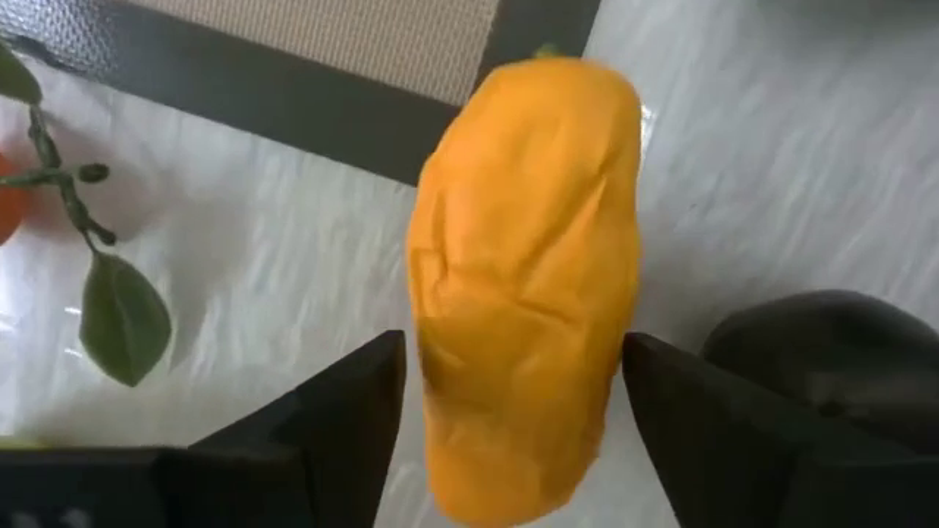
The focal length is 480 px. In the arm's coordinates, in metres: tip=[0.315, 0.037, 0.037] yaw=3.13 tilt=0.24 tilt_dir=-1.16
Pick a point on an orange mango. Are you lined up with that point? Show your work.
Orange mango: at (530, 279)
Where the gripper would land: (517, 351)
Gap right in the picture ≈ 0.002 m
Gap up in the picture ≈ 0.020 m
Picture right, in the arm's axes = (cos(yaw), sin(yaw)) = (cos(3.13), sin(3.13)) = (-1.000, 0.012)
Picture up, in the arm's axes = (-sin(yaw), cos(yaw)) = (-0.012, -1.000)
Move = gap right × picture right + gap up × picture up = 0.002 × (-1.000, 0.012) + 0.020 × (-0.012, -1.000) = (-0.002, -0.020) m
Target = tip + move = (0.315, 0.037) + (-0.002, -0.020) = (0.313, 0.017) m
Length of the move = √((-0.002)² + (-0.020)²) = 0.02010 m
Lined up (within 0.02 m)? 0.02010 ≥ 0.02, so no
